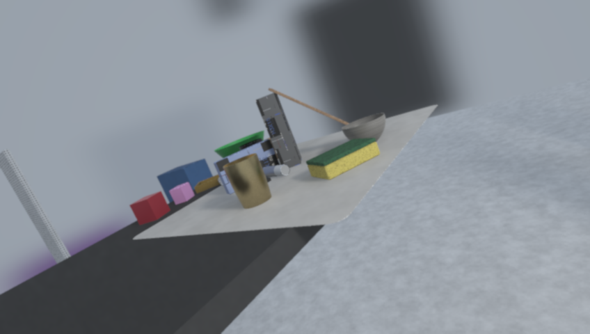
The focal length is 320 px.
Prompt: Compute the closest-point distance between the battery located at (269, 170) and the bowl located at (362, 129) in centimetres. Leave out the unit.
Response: 12.0

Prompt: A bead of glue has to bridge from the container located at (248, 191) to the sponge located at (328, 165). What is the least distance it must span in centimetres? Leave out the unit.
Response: 6.9

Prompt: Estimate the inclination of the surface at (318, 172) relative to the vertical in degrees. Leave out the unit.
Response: 0

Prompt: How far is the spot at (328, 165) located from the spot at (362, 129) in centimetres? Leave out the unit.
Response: 13.4

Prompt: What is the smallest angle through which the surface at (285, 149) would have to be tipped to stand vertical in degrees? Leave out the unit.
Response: 0

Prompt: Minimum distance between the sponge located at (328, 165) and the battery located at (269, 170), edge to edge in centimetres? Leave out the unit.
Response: 9.1

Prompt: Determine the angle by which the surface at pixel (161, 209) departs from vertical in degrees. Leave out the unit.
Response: 0

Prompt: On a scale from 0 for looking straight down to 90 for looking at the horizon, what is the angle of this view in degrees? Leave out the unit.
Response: 79

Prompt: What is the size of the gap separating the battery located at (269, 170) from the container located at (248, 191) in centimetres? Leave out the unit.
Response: 8.4

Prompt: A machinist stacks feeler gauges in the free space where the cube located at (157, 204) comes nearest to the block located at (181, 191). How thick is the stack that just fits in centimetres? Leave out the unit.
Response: 3.8

